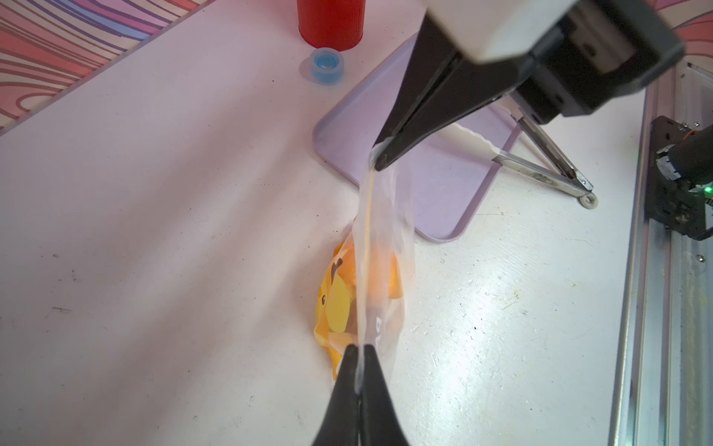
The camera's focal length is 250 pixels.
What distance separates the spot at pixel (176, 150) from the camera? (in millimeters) From the lens, the spot at pixel (176, 150) is about 303 mm away.
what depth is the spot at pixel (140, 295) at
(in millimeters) The distance between the lens and the spot at pixel (140, 295) is 238 mm.
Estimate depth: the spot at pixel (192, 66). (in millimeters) From the viewpoint of this photo, the spot at pixel (192, 66) is 358 mm away.
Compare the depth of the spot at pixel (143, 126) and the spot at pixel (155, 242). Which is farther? Of the spot at pixel (143, 126) and the spot at pixel (155, 242), the more remote from the camera is the spot at pixel (143, 126).
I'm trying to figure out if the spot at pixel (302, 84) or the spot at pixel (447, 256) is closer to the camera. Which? Of the spot at pixel (302, 84) and the spot at pixel (447, 256), the lower depth value goes to the spot at pixel (447, 256).
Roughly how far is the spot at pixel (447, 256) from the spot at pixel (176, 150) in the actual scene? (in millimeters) The segment joining the spot at pixel (447, 256) and the spot at pixel (176, 150) has a length of 344 mm.
